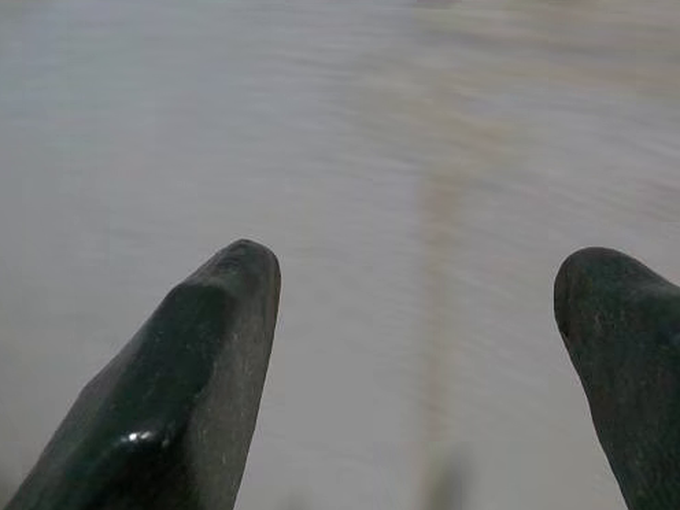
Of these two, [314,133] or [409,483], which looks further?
[409,483]

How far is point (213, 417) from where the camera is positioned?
0.065 meters

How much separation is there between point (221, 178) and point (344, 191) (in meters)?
0.054

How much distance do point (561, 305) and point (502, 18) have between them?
77 millimetres

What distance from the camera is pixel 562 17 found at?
127mm

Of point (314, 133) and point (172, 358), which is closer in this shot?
point (172, 358)

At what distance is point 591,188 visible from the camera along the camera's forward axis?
14.4 cm

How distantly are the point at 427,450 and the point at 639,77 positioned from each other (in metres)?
0.168

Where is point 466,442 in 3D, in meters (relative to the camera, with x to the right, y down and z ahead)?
(0.050, 0.074, 0.217)

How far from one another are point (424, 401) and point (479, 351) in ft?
0.129

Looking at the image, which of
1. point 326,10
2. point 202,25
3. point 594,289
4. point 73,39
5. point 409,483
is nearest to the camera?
point 594,289

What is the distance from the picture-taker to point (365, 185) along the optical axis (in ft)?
0.596

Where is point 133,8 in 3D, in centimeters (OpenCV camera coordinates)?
(-7.1, -8.5, 19.1)

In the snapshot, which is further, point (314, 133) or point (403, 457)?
point (403, 457)

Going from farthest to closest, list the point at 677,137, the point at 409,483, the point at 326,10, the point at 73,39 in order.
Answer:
the point at 409,483 > the point at 73,39 > the point at 326,10 > the point at 677,137

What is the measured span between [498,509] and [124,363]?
20.8cm

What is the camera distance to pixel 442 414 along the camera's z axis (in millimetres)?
216

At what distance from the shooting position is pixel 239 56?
17.9 centimetres

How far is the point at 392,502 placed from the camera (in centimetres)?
26.6

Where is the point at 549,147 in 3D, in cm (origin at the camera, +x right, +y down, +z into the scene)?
(5.6, -2.9, 14.5)

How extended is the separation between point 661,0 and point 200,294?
4.55 inches

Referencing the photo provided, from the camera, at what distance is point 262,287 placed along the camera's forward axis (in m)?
0.090

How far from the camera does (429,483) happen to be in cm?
24.5
